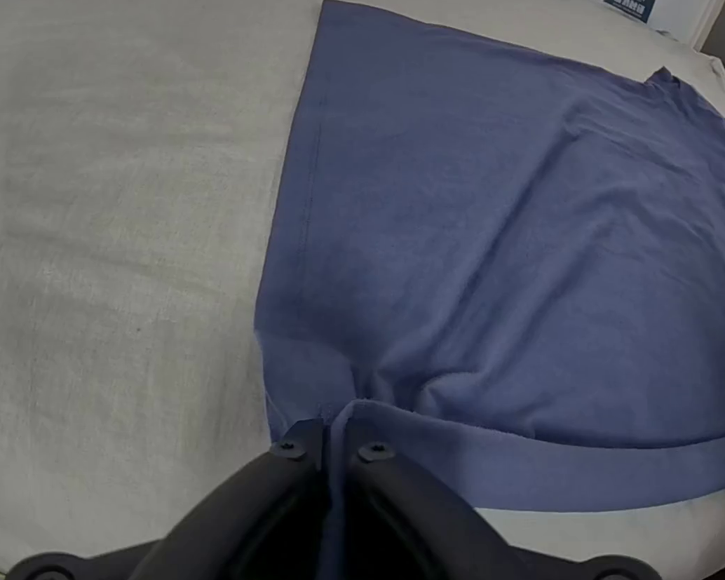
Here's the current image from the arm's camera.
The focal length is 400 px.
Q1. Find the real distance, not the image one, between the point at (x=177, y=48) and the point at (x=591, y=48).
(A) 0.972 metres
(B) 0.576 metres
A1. (B)

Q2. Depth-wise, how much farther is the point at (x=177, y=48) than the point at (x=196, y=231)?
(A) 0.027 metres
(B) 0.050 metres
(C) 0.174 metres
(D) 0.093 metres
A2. (D)

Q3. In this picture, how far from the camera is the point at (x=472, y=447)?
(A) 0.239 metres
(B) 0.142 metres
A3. (B)

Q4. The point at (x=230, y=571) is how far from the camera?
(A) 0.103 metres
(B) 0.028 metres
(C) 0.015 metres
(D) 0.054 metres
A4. (D)

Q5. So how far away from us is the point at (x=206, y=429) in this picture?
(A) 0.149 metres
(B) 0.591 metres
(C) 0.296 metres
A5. (A)

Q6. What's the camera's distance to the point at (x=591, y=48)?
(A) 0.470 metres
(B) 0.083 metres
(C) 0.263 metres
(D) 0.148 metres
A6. (A)

